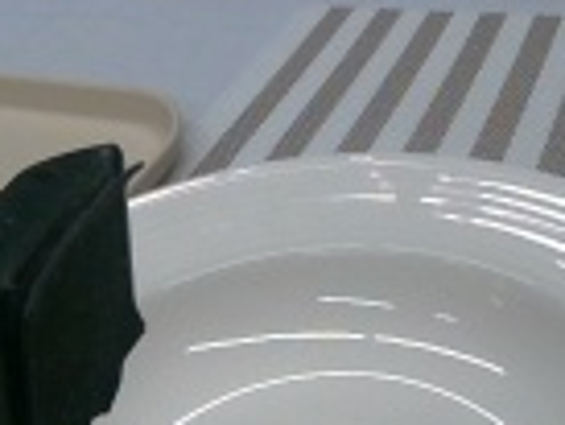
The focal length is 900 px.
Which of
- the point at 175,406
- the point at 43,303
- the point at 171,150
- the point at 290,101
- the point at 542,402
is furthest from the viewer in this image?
the point at 290,101

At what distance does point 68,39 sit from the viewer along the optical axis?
1.353ft

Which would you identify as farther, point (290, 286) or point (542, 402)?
point (290, 286)

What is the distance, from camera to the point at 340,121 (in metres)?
0.32

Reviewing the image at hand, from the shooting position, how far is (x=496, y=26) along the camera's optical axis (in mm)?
351

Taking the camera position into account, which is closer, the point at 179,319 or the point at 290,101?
the point at 179,319

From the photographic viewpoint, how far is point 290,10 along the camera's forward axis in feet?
1.30

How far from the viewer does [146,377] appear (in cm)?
21.5

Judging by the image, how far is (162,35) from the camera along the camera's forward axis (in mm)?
399

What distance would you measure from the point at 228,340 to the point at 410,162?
63mm

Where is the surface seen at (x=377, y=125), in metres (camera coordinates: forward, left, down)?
(0.308, -0.033, -0.030)

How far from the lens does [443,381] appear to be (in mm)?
203

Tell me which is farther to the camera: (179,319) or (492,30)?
(492,30)

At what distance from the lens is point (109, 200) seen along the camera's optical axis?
3.65 inches

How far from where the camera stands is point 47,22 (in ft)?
1.41

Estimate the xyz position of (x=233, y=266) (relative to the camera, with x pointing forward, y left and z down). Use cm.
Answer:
(22.3, 1.2, 1.3)

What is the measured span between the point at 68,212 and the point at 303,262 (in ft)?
0.45

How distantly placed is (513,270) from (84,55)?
253 mm

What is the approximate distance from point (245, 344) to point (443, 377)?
48mm

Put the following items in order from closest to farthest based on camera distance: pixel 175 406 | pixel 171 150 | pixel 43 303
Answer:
pixel 43 303 → pixel 175 406 → pixel 171 150

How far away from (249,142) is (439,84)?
0.07 meters

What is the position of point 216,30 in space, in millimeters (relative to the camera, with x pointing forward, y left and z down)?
(394, 28, -80)
